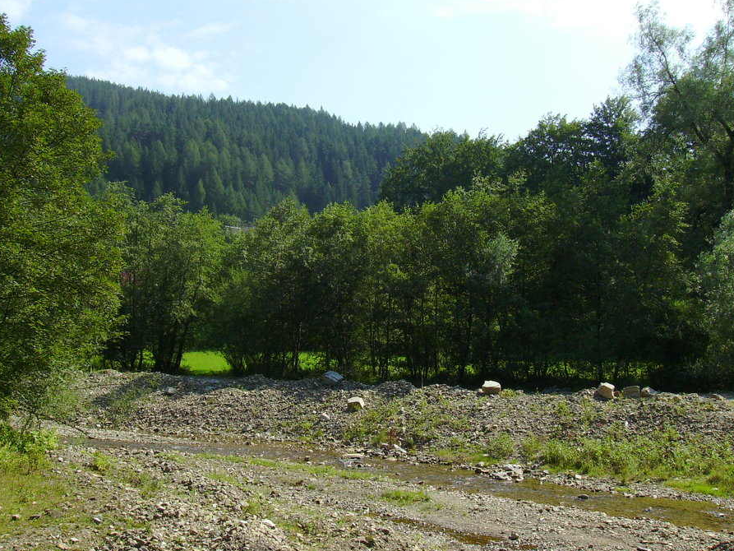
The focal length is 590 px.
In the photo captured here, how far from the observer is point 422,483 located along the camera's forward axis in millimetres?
14766

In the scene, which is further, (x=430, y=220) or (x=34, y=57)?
(x=430, y=220)

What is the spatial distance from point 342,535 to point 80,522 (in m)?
4.17

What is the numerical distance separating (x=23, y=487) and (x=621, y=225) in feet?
87.5

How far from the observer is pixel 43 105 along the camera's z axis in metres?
12.9

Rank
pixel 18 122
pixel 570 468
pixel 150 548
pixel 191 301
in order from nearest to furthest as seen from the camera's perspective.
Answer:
pixel 150 548, pixel 18 122, pixel 570 468, pixel 191 301

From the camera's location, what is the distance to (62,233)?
1316cm

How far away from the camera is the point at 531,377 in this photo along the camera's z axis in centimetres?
2990

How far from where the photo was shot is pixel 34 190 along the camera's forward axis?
43.7 ft

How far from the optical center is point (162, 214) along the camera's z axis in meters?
36.6

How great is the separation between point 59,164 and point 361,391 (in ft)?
45.4

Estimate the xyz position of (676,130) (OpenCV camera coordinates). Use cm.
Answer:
(1597, -750, 3106)

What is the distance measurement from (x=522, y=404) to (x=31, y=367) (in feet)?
48.9

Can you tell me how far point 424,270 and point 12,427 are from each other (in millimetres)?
19401

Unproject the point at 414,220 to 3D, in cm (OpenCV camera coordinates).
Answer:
(245, -282, 3073)

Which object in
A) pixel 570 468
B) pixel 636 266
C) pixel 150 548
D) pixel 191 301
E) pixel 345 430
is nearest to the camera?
pixel 150 548

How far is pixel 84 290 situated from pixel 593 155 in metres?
38.0

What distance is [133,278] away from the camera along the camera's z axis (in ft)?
115

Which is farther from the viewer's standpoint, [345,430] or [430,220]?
[430,220]

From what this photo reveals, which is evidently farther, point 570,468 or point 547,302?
point 547,302

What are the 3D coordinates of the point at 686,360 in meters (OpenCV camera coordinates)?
(14.22, 3.79, 26.78)

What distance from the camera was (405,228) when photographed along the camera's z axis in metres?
30.3

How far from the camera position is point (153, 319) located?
34.7 m
